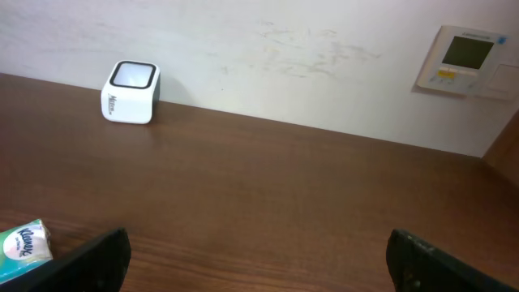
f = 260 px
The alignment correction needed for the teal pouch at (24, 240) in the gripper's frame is 202 millimeters left and 98 millimeters down.
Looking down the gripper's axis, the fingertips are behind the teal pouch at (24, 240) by 98 millimeters.
